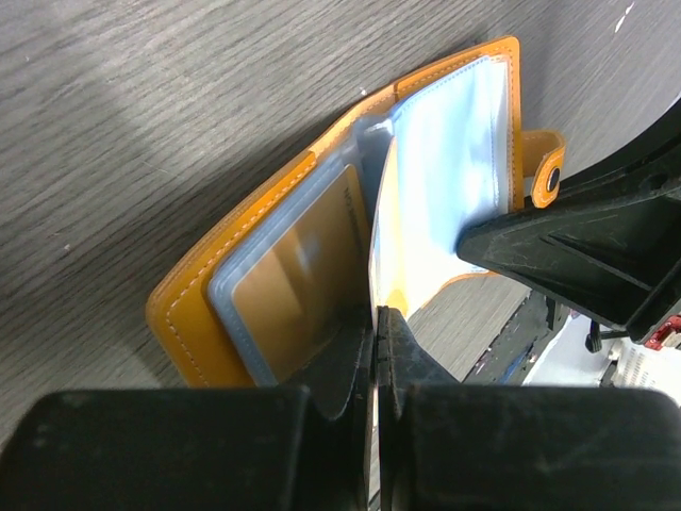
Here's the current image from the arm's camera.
The actual distance between the surface at (463,367) and the surface at (11,355) is close to 24.2 cm.
The camera is separated from the surface at (38,113) by 8.6 cm.
Seen from the camera, the surface at (54,254) lies at a depth of 9.6 cm.
Of the surface at (243,328) and the surface at (463,367), the camera is closer to the surface at (243,328).
In this photo, of the surface at (561,256) and the surface at (11,355), the more distant one is the surface at (561,256).
